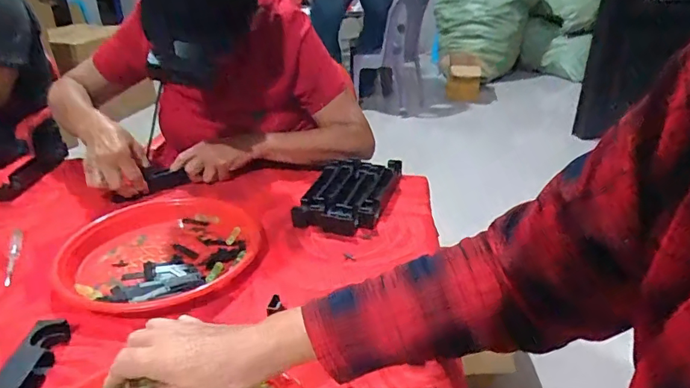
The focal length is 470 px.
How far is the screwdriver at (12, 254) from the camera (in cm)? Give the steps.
Edge pixels: (17, 228), (10, 286)
True size parallel to the image plane: about 7.7 cm
Size in the image = sqrt((17 - 10)^2 + (286 - 228)^2) = 58 px
Distance from the camera = focal length * true size / size in the image = 470 * 7.7 / 58 = 62.4 cm
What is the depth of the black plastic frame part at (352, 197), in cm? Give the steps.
Edge pixels: (293, 225), (400, 161)
True size parallel to the image plane: about 20.2 cm
Size in the image = sqrt((400 - 293)^2 + (225 - 161)^2) = 125 px
Distance from the camera = focal length * true size / size in the image = 470 * 20.2 / 125 = 76.0 cm
